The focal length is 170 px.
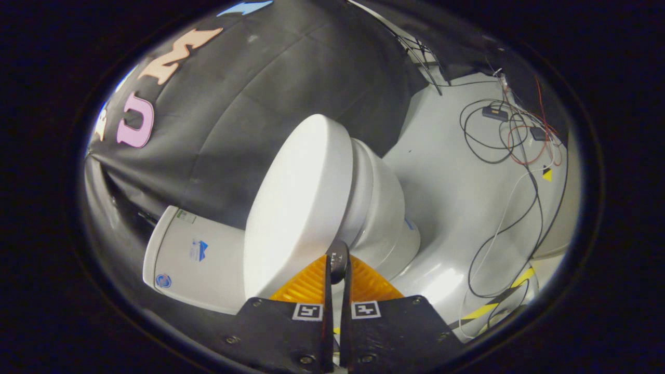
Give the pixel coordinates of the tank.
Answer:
(192, 259)

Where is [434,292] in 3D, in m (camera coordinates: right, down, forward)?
(0.270, 0.312, 0.337)

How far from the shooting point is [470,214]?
39.0cm

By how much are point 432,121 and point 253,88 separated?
0.780m

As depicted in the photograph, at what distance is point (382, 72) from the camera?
532mm

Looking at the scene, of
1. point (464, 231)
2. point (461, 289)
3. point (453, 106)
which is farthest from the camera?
point (453, 106)

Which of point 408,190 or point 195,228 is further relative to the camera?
point 408,190

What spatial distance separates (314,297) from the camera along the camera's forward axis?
81mm

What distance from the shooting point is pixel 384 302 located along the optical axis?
0.068 m

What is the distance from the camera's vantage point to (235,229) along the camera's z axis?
18.13 inches

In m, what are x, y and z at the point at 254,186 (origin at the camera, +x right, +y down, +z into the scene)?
(-0.358, -0.038, 0.684)

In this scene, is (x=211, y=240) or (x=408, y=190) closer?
(x=211, y=240)

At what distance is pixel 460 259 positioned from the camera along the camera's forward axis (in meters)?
0.344

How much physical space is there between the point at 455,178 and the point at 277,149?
66.7 cm

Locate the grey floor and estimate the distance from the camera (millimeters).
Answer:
(457,197), 447 millimeters

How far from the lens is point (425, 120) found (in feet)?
2.248

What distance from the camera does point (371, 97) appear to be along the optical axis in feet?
1.941

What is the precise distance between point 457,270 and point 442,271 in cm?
4.6

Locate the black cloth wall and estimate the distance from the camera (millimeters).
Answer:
[249, 104], 469 millimeters

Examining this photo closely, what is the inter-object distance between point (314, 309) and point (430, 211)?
1.760 feet
